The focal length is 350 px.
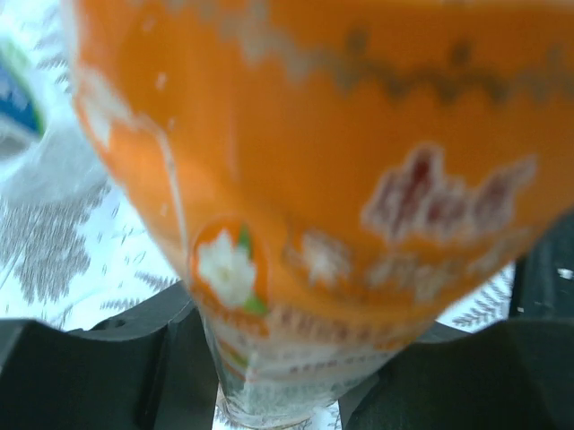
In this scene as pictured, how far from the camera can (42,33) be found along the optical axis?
0.262 metres

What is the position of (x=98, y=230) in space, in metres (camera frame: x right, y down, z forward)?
(-0.117, 0.008, 0.225)

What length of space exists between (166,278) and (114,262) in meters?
0.036

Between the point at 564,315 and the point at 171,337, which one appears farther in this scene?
the point at 564,315

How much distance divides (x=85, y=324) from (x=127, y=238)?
0.057 meters

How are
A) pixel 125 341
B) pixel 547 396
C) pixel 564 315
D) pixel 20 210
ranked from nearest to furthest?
pixel 547 396, pixel 125 341, pixel 564 315, pixel 20 210

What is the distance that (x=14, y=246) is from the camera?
0.738ft

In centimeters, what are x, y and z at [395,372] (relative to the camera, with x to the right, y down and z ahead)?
(2.1, 2.8, 6.4)

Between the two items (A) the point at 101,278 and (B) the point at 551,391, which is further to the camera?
(A) the point at 101,278

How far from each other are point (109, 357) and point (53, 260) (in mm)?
209

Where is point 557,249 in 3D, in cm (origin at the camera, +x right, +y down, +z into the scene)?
(16.8, 1.9, 21.0)

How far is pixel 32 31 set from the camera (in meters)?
0.262

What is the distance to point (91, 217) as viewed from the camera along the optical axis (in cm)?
22.7

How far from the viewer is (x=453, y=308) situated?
0.665 ft

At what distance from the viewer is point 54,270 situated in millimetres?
220

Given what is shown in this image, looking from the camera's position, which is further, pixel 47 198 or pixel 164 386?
pixel 47 198

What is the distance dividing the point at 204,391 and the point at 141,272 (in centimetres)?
13.8

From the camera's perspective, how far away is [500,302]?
202 mm

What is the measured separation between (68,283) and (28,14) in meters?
0.211

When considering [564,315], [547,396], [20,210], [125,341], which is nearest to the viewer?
[547,396]

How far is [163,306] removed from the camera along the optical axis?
8.5 centimetres

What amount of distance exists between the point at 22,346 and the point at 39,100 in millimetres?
170

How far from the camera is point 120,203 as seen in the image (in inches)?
8.96
